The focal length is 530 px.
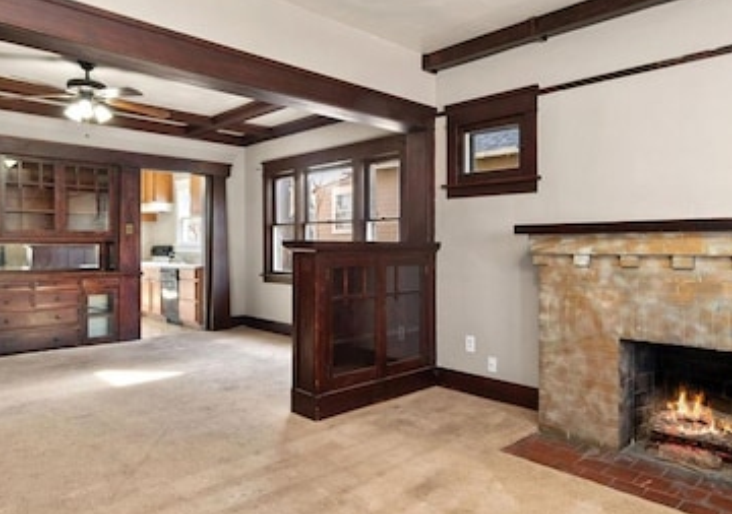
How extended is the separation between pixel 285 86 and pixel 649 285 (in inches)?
100

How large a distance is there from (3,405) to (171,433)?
5.30ft

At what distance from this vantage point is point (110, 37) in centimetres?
281

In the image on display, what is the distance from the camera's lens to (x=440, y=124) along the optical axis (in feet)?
14.6

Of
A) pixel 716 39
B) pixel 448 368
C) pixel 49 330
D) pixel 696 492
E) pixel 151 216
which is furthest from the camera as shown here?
pixel 151 216

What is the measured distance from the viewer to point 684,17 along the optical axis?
3030mm

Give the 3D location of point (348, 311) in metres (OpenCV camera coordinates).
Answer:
(-0.11, 0.42, 3.96)

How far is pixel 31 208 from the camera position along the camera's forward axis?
250 inches

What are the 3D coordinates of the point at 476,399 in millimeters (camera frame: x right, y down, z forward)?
(891, 1126, 4061)

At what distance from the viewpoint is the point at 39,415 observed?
3835 millimetres

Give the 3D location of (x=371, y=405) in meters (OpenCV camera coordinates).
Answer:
(0.06, 1.12, 3.94)

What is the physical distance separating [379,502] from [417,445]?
736 mm

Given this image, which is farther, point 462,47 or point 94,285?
point 94,285

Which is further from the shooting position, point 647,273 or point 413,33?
point 413,33

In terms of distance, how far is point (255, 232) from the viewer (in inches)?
299

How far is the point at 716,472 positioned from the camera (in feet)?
8.57

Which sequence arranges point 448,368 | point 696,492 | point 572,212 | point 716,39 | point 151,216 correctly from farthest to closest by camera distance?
point 151,216, point 448,368, point 572,212, point 716,39, point 696,492

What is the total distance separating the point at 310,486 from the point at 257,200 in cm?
540

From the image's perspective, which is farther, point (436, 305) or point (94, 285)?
point (94, 285)

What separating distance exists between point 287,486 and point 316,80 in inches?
102

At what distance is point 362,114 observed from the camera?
4.00 meters

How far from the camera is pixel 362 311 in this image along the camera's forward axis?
4.05 m

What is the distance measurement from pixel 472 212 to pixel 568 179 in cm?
84
